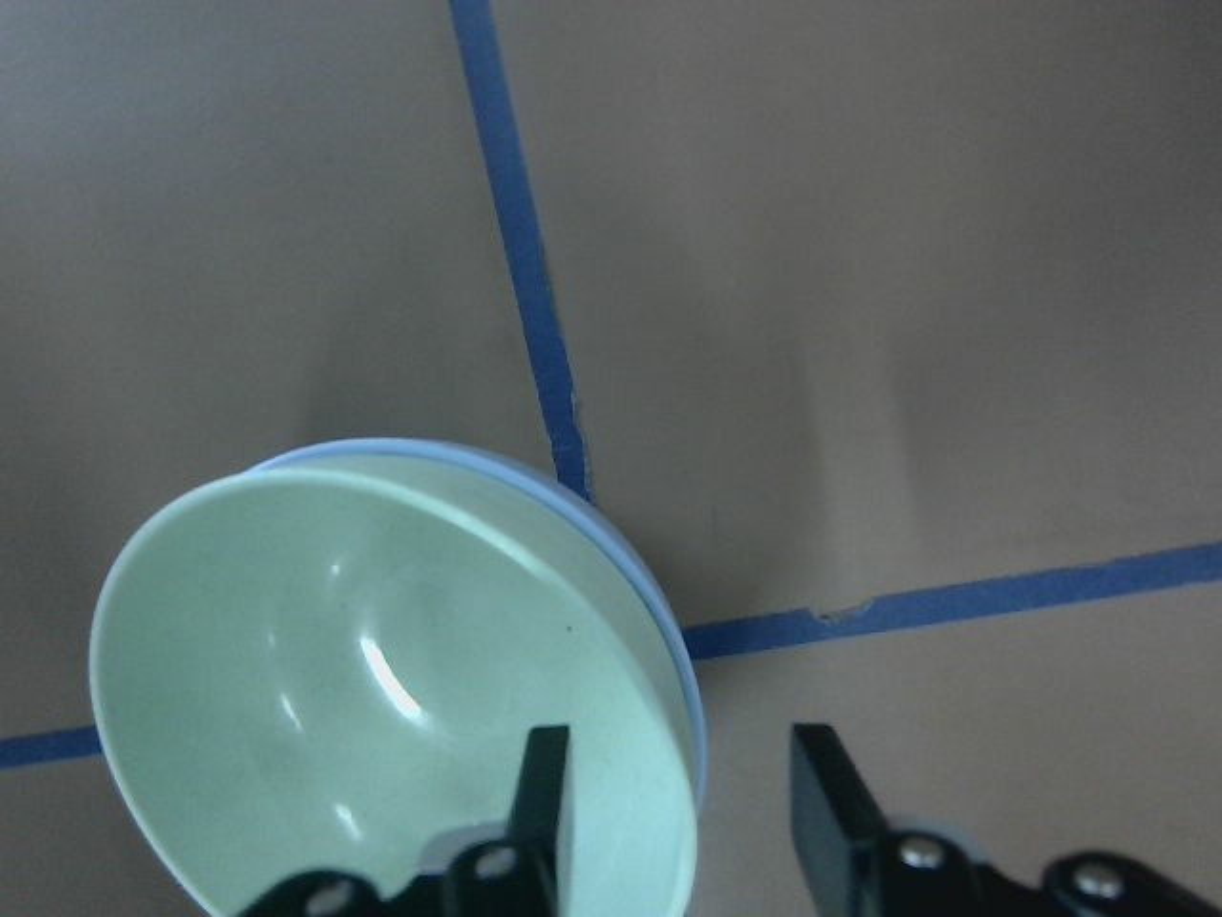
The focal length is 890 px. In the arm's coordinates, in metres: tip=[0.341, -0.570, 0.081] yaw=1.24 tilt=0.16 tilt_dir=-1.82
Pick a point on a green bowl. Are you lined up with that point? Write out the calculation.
Green bowl: at (337, 639)
Where the gripper would land: (689, 727)
Error right in the image ≈ -0.097 m
Error up in the image ≈ 0.002 m
Image right, in the arm's axes = (cos(yaw), sin(yaw)) = (cos(1.24), sin(1.24)) = (0.325, 0.946)
Image up, in the arm's axes = (-sin(yaw), cos(yaw)) = (-0.946, 0.325)
Move = error right × image right + error up × image up = -0.097 × (0.325, 0.946) + 0.002 × (-0.946, 0.325) = (-0.033, -0.091) m
Target = tip + move = (0.341, -0.570) + (-0.033, -0.091) = (0.308, -0.661) m
Distance to move = √((-0.033)² + (-0.091)²) = 0.097 m
Lined up (within 0.02 m)? 0.097 ≥ 0.02, so no
